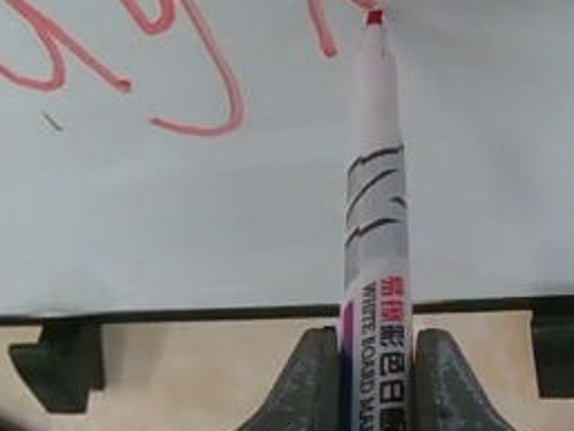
I'd like to know which is nearer the camera: the red whiteboard marker at pixel (378, 320) or pixel (54, 110).

Should be the red whiteboard marker at pixel (378, 320).

Along the viewing direction, how far away is pixel (161, 16)? A rough figure will do.

Roughly 194 mm.

Check whether pixel (351, 407) lies at a greater depth than pixel (146, 30).

no

